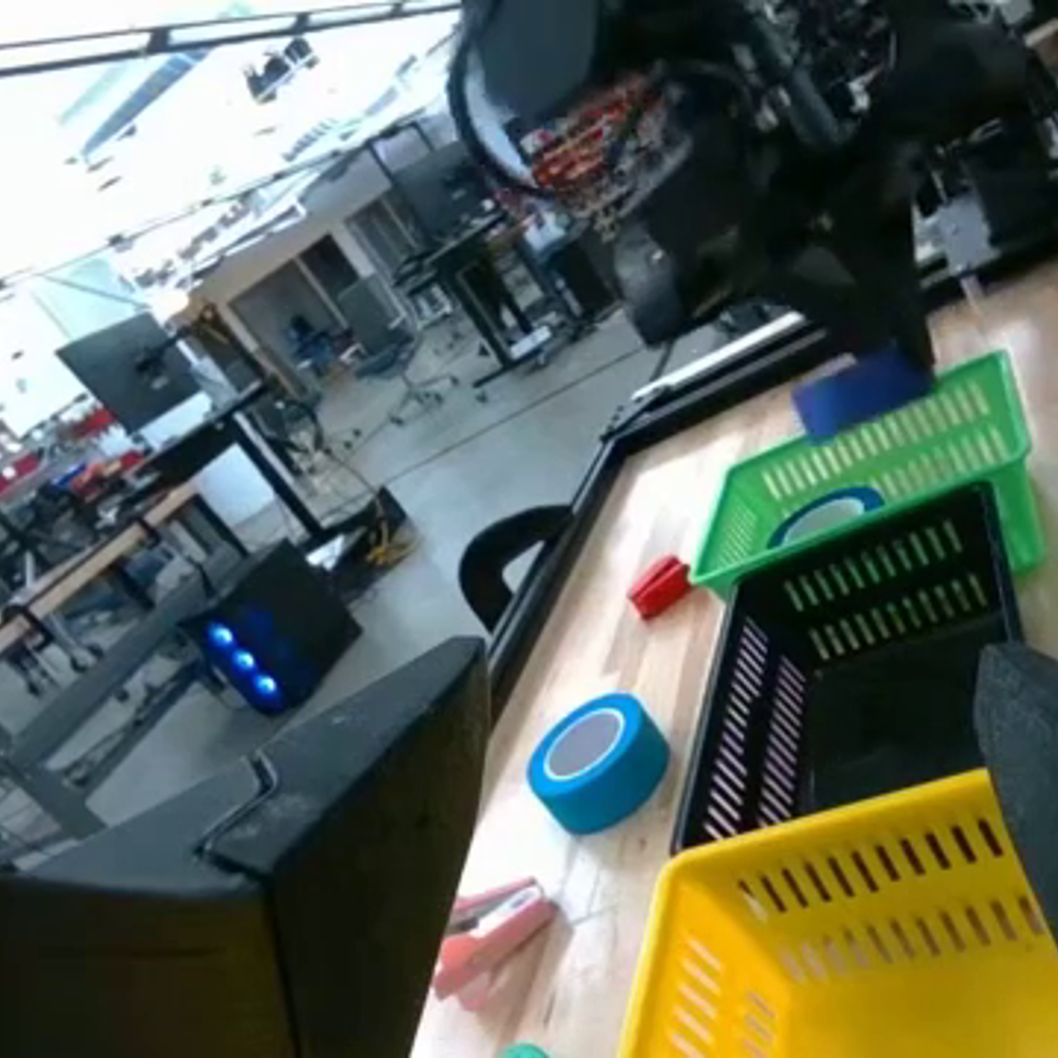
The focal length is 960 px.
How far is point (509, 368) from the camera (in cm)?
468.4
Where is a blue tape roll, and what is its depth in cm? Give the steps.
Pixel: (601, 759)
Edge pixels: (547, 805), (651, 722)
Apparent size = √((651 - 547)² + (805 - 722)²) = 133 px
Actual size ≈ 5.6 cm
Distance from the camera = focal length · actual size / apparent size = 960 · 5.6 / 133 = 40.4 cm
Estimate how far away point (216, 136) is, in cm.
423.3
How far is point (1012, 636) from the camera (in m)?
0.297
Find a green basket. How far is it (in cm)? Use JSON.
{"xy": [947, 442], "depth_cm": 46.4}
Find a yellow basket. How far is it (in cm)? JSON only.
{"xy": [847, 936], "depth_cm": 27.1}
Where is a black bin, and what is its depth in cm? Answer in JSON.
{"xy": [868, 618], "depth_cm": 39.8}
